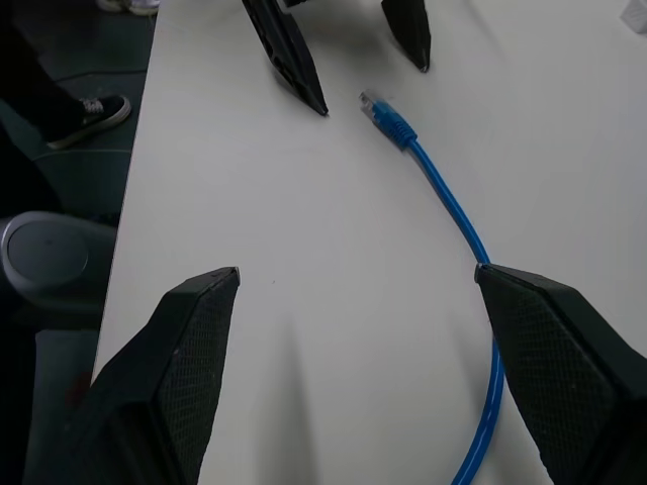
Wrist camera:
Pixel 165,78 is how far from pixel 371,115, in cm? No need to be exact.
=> 13 centimeters
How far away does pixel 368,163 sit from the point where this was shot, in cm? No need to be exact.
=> 21 centimeters or so.
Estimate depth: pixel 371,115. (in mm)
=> About 230 millimeters from the camera.
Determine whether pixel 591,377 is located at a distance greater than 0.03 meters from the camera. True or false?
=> true
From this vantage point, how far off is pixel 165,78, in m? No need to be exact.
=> I'd say 0.25 meters.
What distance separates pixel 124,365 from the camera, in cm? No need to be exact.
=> 6 centimeters from the camera.
